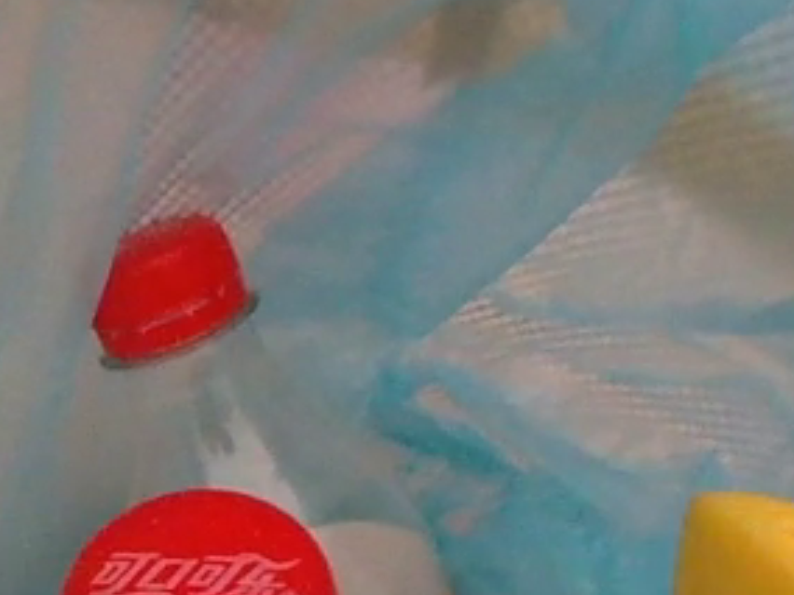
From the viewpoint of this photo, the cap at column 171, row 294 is 20.2cm away.
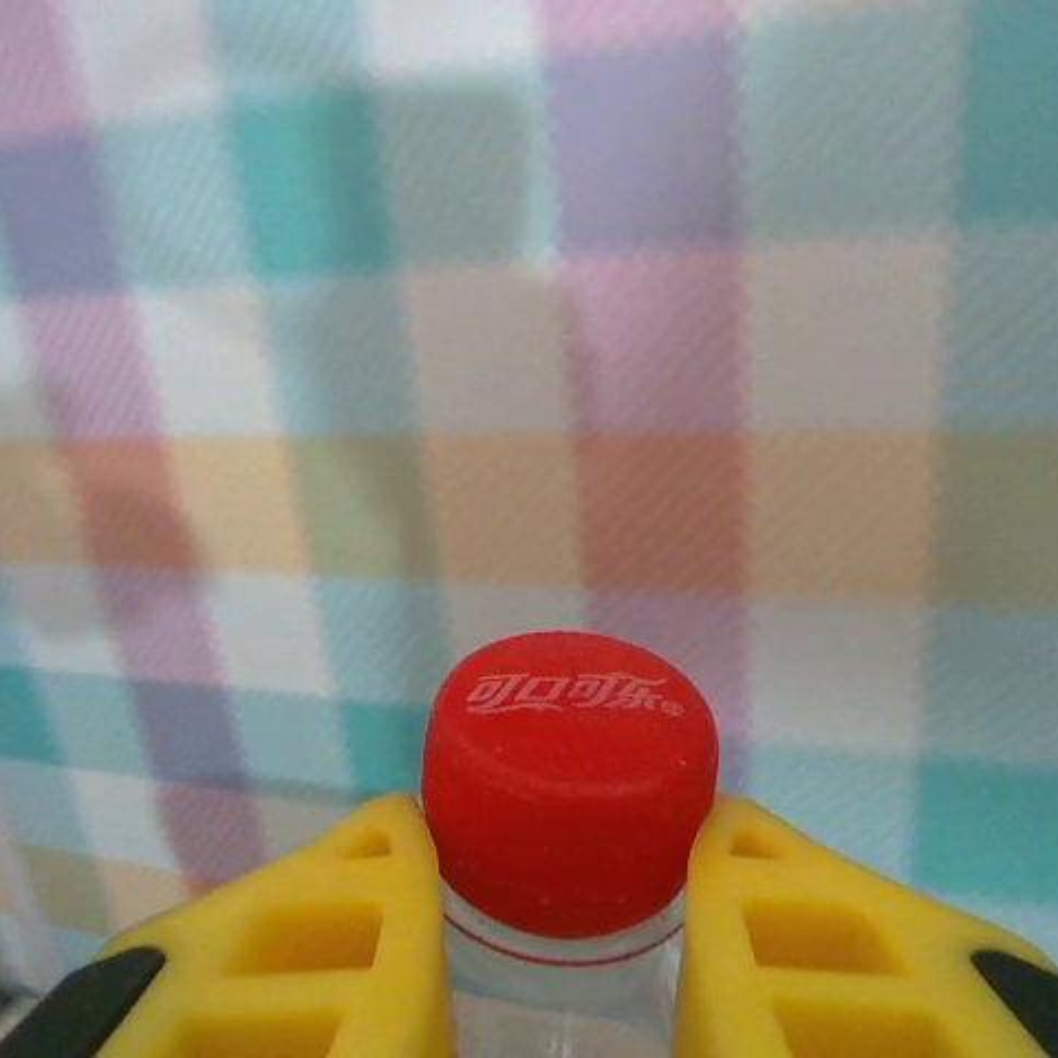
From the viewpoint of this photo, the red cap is 7.7cm away.
